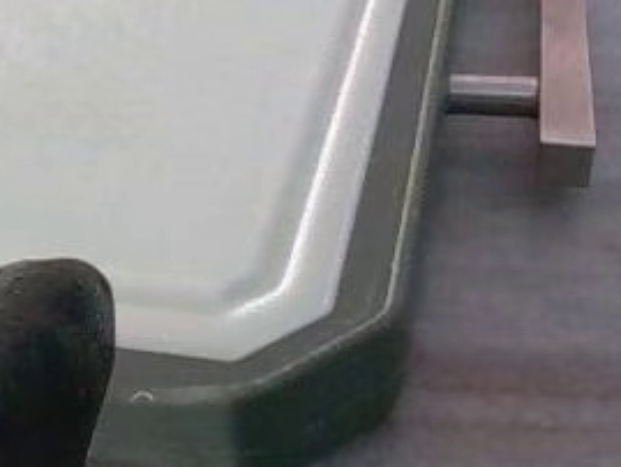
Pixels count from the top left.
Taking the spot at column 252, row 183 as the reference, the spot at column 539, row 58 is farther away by 56 millimetres.
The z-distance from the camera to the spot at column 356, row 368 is 138 millimetres.
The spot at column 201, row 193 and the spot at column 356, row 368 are 45 millimetres apart.
